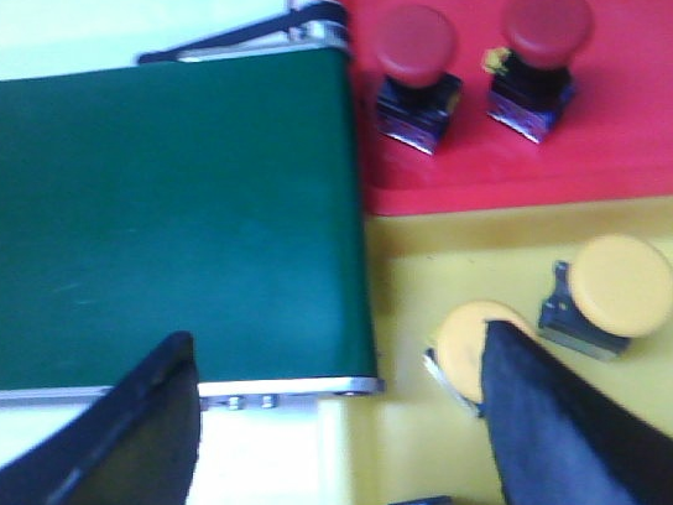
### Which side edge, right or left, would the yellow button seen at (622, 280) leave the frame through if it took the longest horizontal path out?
left

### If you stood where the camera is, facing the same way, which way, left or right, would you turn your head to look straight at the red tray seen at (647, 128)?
right

